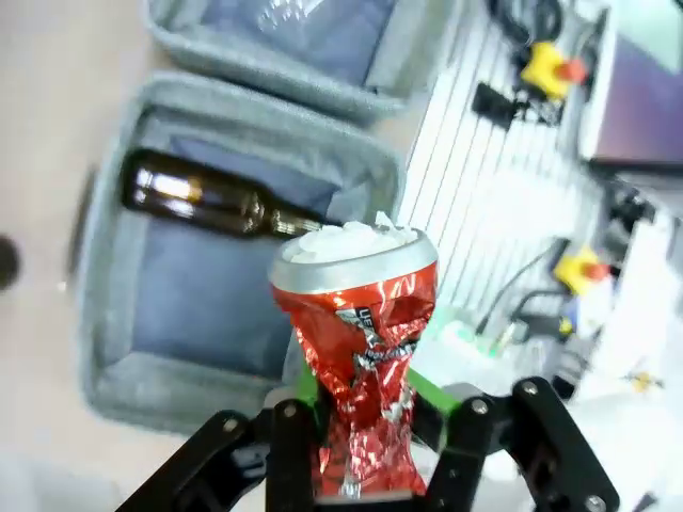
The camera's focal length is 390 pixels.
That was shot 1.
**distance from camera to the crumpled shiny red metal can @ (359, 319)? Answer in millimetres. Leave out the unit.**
104

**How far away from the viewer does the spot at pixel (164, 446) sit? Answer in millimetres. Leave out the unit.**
366

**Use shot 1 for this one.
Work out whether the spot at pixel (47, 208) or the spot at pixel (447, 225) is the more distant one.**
spot at pixel (447, 225)

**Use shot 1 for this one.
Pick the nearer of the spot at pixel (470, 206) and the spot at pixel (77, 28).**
spot at pixel (77, 28)

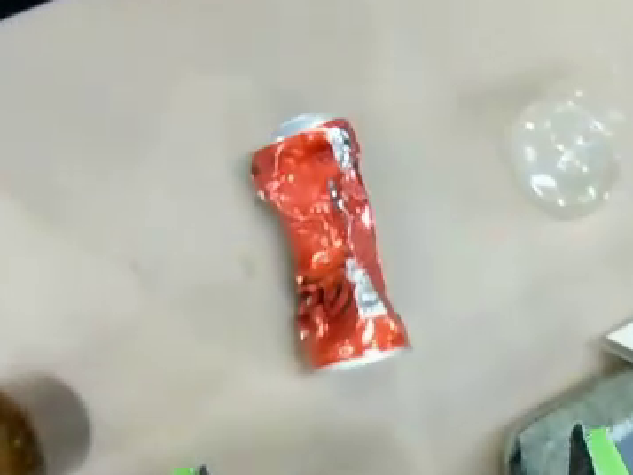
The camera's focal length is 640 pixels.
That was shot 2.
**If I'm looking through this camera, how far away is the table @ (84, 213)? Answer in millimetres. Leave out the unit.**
333

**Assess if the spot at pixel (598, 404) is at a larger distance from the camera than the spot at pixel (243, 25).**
no

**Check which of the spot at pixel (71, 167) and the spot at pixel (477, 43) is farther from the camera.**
spot at pixel (477, 43)

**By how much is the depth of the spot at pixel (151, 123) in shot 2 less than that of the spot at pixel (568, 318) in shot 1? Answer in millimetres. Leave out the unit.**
324

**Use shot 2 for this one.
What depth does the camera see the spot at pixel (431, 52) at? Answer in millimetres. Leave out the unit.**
385

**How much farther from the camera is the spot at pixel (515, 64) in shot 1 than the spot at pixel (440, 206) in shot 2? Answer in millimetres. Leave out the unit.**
176

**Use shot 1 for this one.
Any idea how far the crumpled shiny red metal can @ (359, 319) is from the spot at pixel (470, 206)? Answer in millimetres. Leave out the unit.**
512

